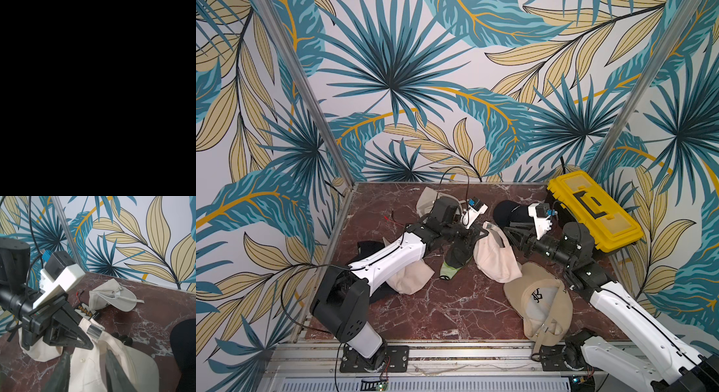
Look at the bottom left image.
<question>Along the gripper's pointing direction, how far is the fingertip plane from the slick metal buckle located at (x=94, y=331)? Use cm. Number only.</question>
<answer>6.8</answer>
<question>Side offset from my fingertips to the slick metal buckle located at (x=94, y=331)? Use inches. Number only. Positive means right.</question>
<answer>0.4</answer>
